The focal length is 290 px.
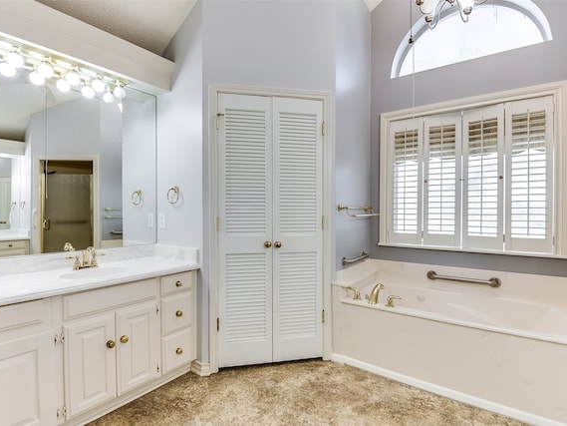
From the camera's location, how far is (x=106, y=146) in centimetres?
239

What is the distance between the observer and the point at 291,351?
2.36 m

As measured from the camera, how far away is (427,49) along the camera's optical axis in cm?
300

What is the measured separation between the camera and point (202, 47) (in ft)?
7.17

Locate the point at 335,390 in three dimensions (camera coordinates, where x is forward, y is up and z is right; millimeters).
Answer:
(2034, -1221, 355)

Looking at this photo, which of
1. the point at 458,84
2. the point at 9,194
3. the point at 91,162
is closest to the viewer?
the point at 9,194

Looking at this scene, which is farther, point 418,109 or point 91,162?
point 418,109

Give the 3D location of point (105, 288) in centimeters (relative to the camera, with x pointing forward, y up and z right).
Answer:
(171, -44, -104)

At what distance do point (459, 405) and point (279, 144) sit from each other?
215cm

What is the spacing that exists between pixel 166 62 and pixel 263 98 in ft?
2.91

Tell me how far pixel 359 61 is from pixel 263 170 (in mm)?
1597

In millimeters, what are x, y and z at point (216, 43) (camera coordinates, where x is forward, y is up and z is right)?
(2201, 1268, -501)

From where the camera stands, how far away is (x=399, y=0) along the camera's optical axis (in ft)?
10.0

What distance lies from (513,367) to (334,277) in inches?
48.8

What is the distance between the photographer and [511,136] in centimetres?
250

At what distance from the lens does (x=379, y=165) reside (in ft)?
10.2

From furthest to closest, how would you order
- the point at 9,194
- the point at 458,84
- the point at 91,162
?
1. the point at 458,84
2. the point at 91,162
3. the point at 9,194

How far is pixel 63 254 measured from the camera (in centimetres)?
207

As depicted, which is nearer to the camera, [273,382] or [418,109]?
[273,382]

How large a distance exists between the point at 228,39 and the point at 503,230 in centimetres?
275

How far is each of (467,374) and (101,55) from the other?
3.28 meters

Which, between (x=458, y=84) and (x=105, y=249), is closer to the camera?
(x=105, y=249)

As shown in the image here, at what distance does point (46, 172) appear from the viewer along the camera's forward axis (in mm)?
2038
